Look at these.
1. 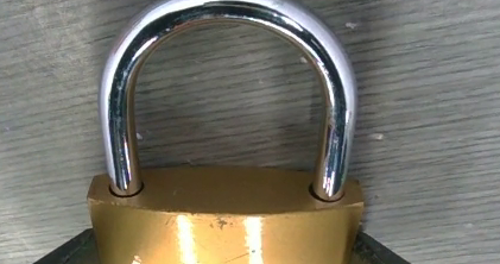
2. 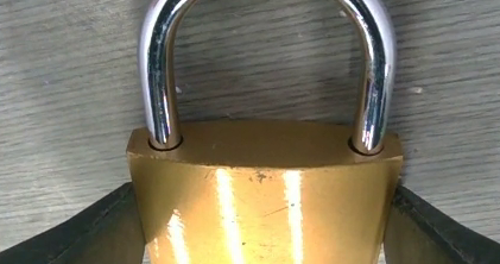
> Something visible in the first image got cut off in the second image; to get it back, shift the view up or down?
up
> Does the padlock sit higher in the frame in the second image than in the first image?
yes
